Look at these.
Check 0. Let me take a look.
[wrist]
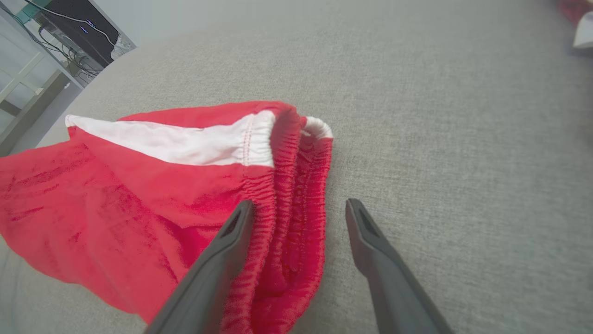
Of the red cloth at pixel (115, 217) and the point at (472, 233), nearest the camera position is the point at (472, 233).
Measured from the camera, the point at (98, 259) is 143mm away.
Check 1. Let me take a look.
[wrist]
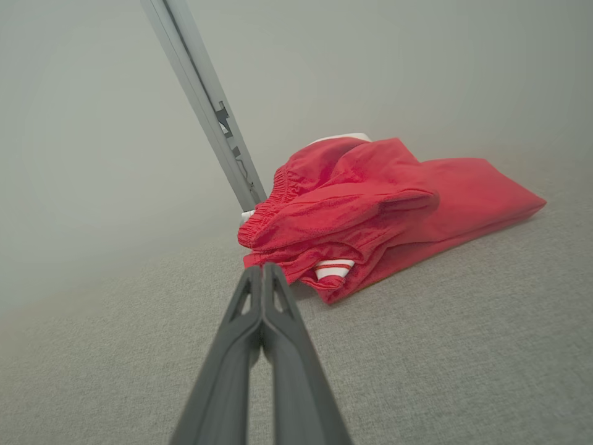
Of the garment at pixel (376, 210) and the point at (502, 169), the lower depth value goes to the garment at pixel (376, 210).
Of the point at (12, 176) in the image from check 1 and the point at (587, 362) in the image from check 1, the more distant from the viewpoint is the point at (12, 176) in the image from check 1.
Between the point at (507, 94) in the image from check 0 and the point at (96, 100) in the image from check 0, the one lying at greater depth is the point at (96, 100) in the image from check 0.
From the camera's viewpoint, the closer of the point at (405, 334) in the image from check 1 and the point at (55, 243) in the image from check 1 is the point at (405, 334) in the image from check 1.
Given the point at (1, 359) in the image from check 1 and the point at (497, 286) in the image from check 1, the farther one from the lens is the point at (1, 359) in the image from check 1.
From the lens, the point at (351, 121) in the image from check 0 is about 159mm away.
